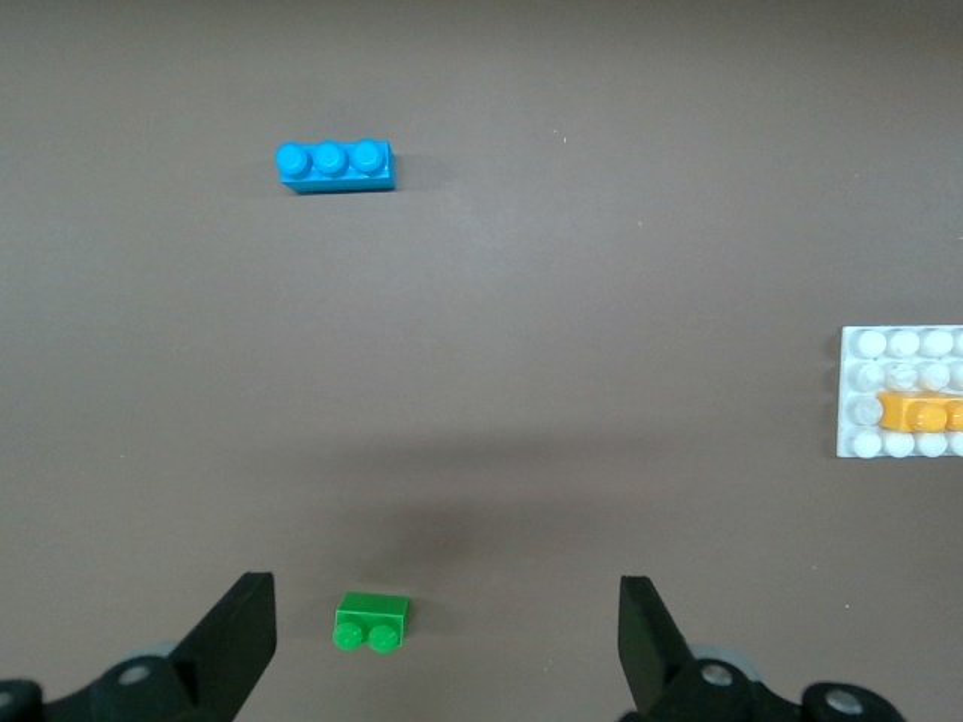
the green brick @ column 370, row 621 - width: 65 mm
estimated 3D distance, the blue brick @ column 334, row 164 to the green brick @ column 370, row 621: 401 mm
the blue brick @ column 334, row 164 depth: 482 mm
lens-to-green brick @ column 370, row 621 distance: 525 mm
